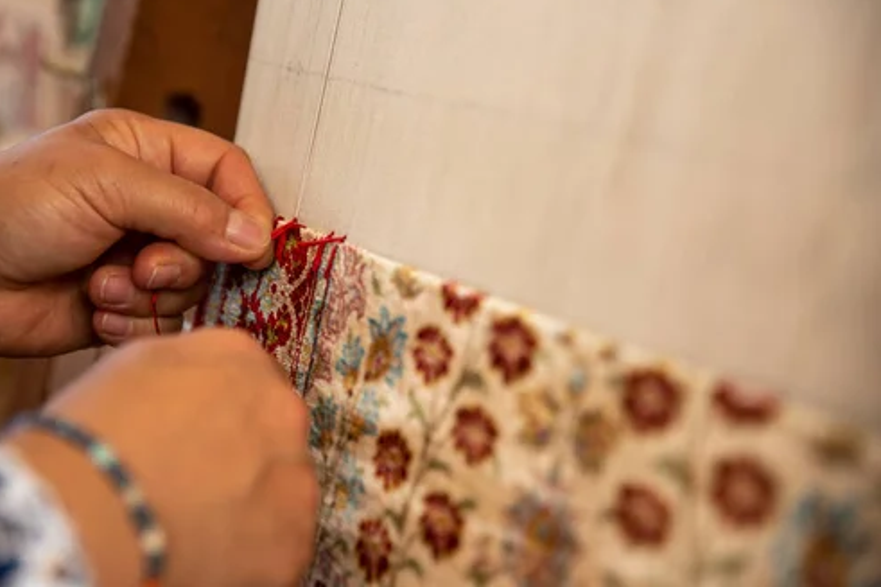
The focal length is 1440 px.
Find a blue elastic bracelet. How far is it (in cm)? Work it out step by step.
Pixel: (121, 483)
Opposite edges: (38, 413), (165, 564)
Size in the image = sqrt((165 - 38)**2 + (564 - 413)**2) = 197 px
Actual size ~ 5.8 cm
Depth = focal length * actual size / size in the image = 1440 * 5.8 / 197 = 42.4 cm
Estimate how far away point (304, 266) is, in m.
0.53
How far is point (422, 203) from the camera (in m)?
0.49
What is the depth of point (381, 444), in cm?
49.1
